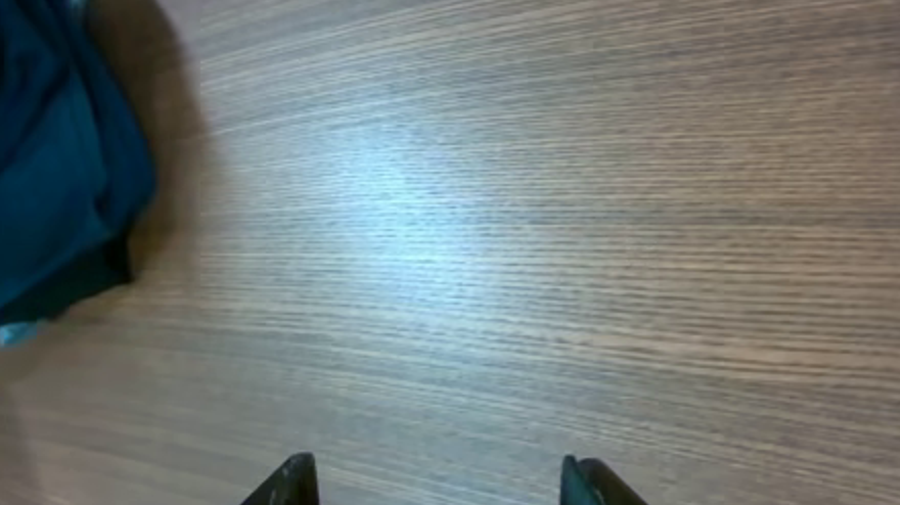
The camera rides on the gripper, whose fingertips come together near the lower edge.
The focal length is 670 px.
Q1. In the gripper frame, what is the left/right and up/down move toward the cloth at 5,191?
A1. left 25.1 centimetres / down 5.3 centimetres

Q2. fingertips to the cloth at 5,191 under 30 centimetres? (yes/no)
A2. no

